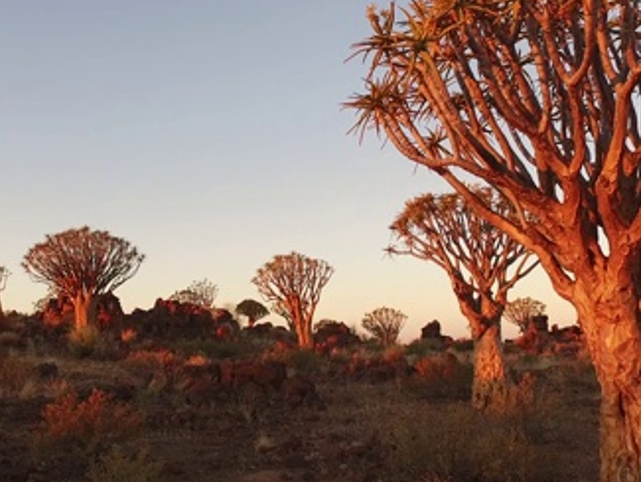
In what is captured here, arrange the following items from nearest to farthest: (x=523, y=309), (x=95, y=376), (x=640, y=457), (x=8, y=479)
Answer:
1. (x=640, y=457)
2. (x=8, y=479)
3. (x=95, y=376)
4. (x=523, y=309)

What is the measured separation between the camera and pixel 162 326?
112 feet

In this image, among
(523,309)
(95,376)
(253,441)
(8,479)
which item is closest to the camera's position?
(8,479)

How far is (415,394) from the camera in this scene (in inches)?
705

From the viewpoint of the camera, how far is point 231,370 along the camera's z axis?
16.7 m

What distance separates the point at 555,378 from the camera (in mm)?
21223

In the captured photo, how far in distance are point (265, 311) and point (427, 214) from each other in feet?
93.7

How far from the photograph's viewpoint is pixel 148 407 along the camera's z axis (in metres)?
14.6

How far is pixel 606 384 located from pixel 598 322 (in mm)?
579

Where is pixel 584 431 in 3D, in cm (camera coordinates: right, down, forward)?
(430, 313, 1311)

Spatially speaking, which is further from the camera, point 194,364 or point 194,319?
point 194,319

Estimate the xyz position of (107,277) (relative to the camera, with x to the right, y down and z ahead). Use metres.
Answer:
(-8.63, 1.48, 30.66)

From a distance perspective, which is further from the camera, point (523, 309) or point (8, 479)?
point (523, 309)

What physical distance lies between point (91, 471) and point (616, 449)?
5.50 meters

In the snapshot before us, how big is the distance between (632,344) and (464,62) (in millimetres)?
3208

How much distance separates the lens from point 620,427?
24.5ft

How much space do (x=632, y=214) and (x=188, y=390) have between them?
10.5 metres

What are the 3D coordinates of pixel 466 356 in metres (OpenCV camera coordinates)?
(5.14, 4.13, 28.16)

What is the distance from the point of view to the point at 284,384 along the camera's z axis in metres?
16.6

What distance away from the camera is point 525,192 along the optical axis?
786 centimetres

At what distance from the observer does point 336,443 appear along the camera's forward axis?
38.9 feet

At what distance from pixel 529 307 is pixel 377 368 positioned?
23.2 meters

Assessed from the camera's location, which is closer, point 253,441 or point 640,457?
point 640,457
